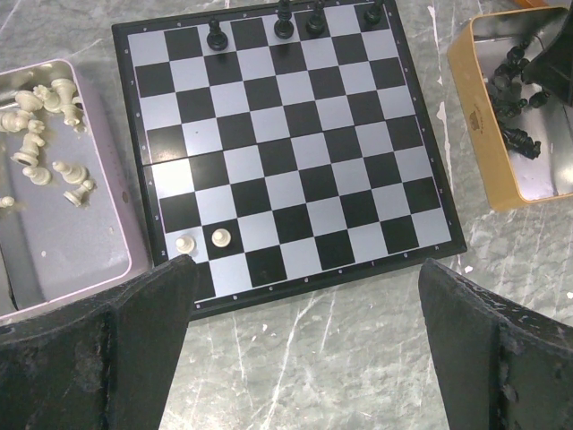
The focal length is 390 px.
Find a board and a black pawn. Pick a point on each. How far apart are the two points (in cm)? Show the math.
Board: pixel (285, 141), depth: about 36.3 cm
Black pawn: pixel (216, 38), depth: about 36.4 cm
Gap in the image plane: about 11.8 cm
Depth gap = 36.4 - 36.3 = 0.1 cm
Distance = sqrt(gap in the image plane^2 + depth gap^2) = sqrt(11.8^2 + 0.1^2) = 11.8 cm
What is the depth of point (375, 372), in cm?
35.7
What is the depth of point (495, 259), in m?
0.389
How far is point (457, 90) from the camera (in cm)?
41.0
